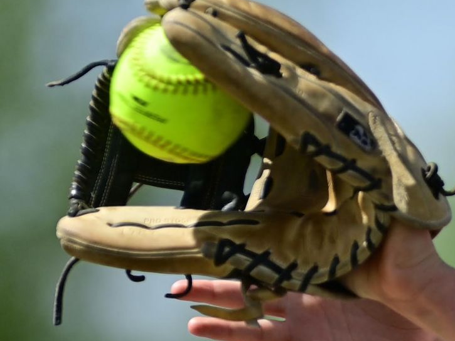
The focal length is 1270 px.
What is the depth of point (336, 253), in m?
0.867
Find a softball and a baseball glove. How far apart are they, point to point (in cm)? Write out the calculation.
Softball: at (171, 103), depth ≈ 87.5 cm
Baseball glove: at (295, 181), depth ≈ 93.2 cm
Difference across the image ≈ 10.2 cm
Depth difference = 93.2 - 87.5 = 5.7 cm
Straight-line distance = √(difference across the image² + depth difference²) = √(10.2² + 5.7²) = 11.7 cm
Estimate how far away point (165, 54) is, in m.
0.888
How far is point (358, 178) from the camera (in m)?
0.841
